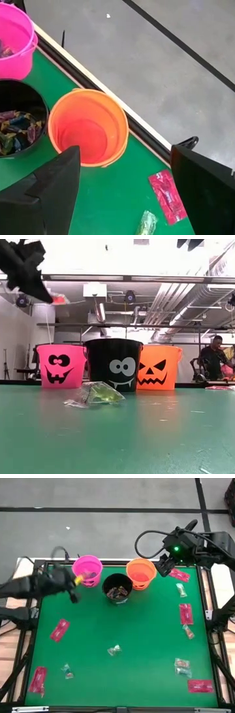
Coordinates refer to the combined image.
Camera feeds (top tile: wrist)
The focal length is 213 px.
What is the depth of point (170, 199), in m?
0.480
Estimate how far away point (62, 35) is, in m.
1.649
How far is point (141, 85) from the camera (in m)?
1.636
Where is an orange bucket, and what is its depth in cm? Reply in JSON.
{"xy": [89, 127], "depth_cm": 50.3}
